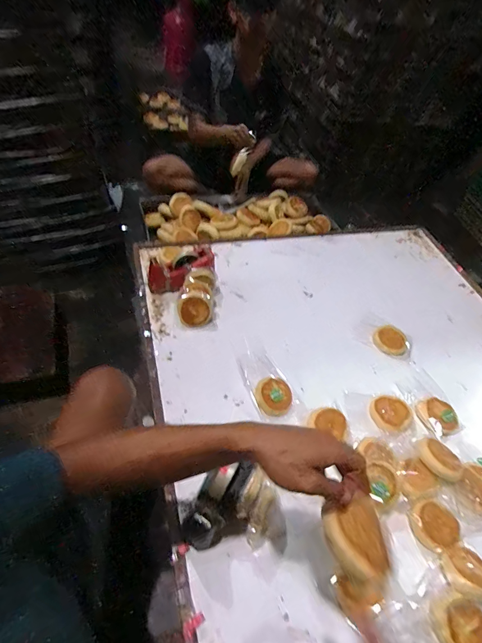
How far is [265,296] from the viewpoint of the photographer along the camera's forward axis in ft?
3.643

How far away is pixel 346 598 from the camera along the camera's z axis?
59.5 centimetres

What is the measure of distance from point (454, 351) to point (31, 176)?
1405 mm

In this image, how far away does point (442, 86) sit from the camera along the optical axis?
1499 millimetres

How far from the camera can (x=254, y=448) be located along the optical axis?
0.367 metres

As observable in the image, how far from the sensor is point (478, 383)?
999 mm

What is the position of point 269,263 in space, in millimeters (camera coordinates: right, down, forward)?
(100, -203, 1190)

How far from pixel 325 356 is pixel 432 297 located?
465 millimetres

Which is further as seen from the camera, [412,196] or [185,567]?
[412,196]

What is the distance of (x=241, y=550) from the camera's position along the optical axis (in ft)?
2.097

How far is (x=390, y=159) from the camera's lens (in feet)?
5.646

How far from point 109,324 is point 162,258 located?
26.3cm

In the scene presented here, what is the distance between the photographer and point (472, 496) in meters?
0.732

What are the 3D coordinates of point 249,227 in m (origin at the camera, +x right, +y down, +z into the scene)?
(0.032, -0.369, 1.327)

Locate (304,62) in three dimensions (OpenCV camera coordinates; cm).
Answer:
(24.2, -98.4, 128.4)

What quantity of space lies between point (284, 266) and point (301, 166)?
0.772m

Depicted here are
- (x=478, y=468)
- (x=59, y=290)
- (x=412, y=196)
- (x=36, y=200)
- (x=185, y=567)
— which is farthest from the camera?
(x=412, y=196)

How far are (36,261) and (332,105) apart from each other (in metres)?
1.392

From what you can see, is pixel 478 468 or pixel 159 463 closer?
pixel 159 463

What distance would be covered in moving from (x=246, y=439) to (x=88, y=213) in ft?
3.668

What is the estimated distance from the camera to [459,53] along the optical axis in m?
1.399

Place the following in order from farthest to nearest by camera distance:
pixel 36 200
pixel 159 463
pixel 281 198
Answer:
pixel 281 198 > pixel 36 200 > pixel 159 463

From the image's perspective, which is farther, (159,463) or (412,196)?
(412,196)
